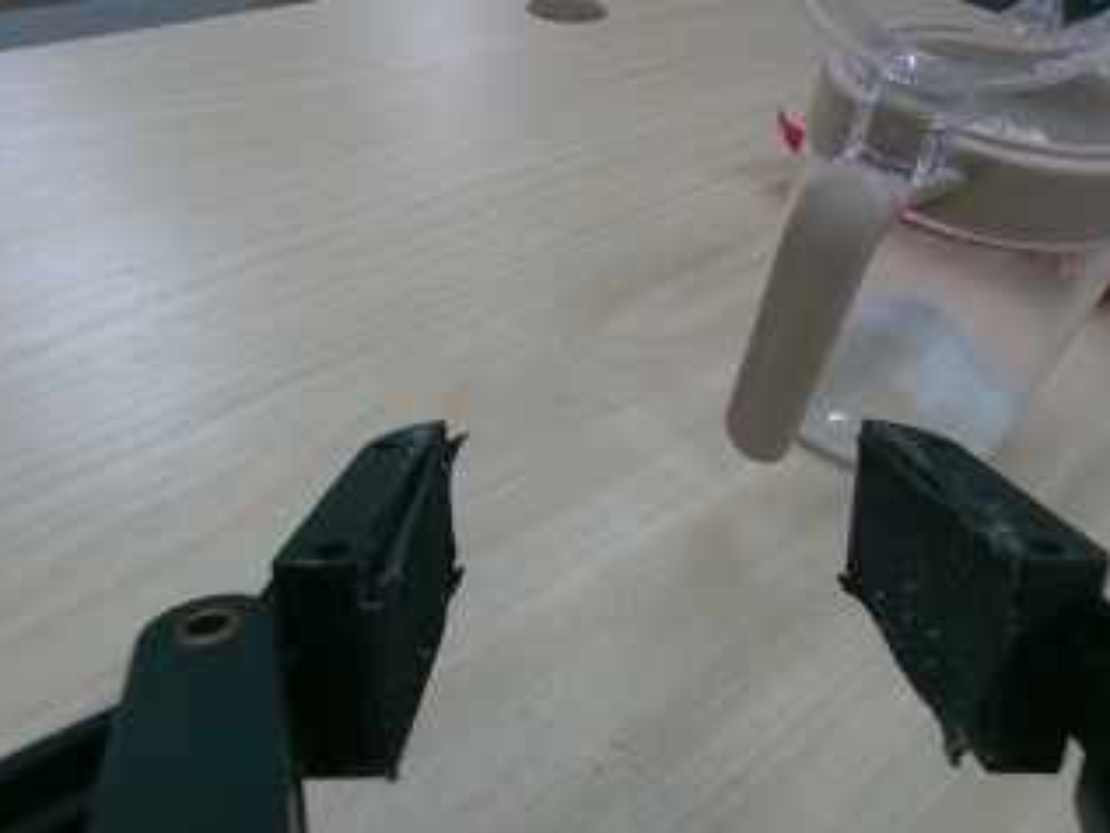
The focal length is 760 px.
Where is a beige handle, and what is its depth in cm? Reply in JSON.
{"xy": [856, 201], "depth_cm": 13.8}
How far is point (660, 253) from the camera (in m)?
0.275
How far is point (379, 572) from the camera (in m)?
0.074
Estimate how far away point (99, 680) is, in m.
0.152
